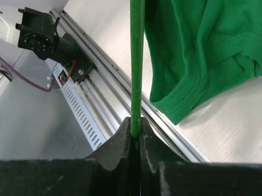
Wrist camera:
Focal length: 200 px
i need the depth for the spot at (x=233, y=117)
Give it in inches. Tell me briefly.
The spot at (x=233, y=117) sits 10.5 in from the camera.
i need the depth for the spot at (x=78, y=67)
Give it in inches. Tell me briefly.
The spot at (x=78, y=67) sits 20.1 in from the camera.
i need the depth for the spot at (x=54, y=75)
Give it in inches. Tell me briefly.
The spot at (x=54, y=75) sits 23.2 in from the camera.
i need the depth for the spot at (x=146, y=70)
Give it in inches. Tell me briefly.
The spot at (x=146, y=70) sits 15.1 in from the camera.
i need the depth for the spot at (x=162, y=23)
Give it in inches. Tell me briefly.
The spot at (x=162, y=23) sits 13.5 in from the camera.
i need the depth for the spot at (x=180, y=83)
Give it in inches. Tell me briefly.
The spot at (x=180, y=83) sits 10.8 in from the camera.
